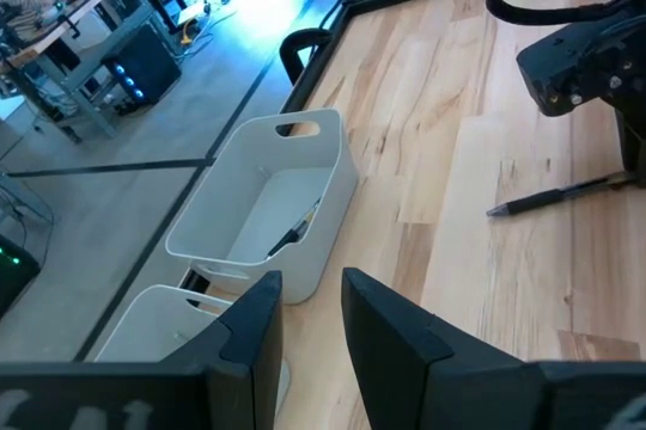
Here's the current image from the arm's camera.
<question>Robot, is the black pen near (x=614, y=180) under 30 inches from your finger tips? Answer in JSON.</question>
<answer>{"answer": true}</answer>
